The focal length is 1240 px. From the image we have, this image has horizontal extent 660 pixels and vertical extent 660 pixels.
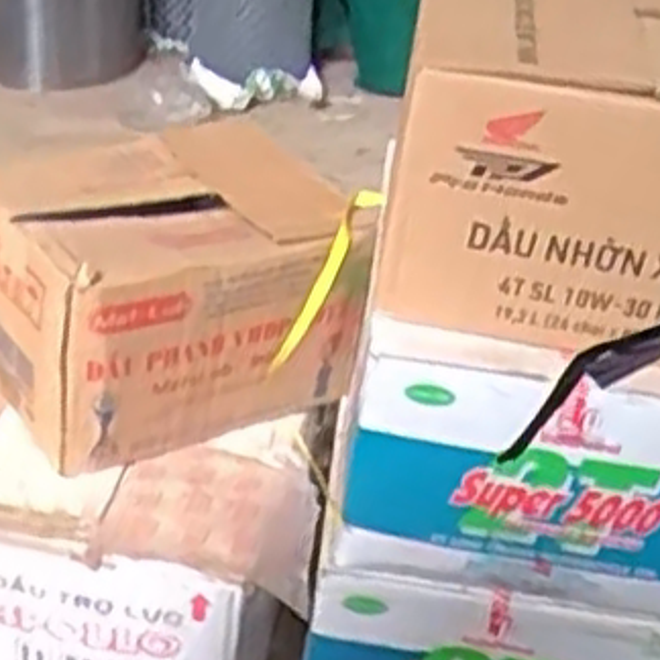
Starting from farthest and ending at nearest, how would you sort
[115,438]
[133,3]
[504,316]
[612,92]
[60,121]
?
[133,3] → [60,121] → [115,438] → [504,316] → [612,92]

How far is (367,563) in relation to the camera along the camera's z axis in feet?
3.87

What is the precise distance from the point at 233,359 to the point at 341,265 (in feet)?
0.48

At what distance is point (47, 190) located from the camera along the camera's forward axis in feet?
4.09

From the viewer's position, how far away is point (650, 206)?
1.00 m

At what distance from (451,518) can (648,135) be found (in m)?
0.38

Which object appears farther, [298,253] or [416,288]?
[298,253]

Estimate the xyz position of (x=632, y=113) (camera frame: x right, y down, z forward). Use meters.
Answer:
(0.236, -0.170, 0.983)

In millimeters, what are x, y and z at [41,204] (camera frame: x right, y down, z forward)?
(-290, -126, 1234)

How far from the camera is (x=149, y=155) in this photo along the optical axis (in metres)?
1.34

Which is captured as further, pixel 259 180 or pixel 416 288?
pixel 259 180

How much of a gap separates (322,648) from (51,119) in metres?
1.53

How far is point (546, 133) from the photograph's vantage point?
98.4cm

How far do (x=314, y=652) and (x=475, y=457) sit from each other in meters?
0.29

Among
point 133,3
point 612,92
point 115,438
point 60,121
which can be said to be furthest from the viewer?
point 133,3

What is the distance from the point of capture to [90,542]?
115.5cm

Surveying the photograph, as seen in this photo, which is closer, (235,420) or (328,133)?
(235,420)

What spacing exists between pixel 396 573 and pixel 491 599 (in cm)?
9.3

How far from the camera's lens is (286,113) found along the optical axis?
8.708 feet

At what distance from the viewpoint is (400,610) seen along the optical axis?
3.963ft

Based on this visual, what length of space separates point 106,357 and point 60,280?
0.283 feet

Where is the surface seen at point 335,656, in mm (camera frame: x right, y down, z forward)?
(5, 322, 1234)

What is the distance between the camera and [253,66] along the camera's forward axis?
8.588 ft
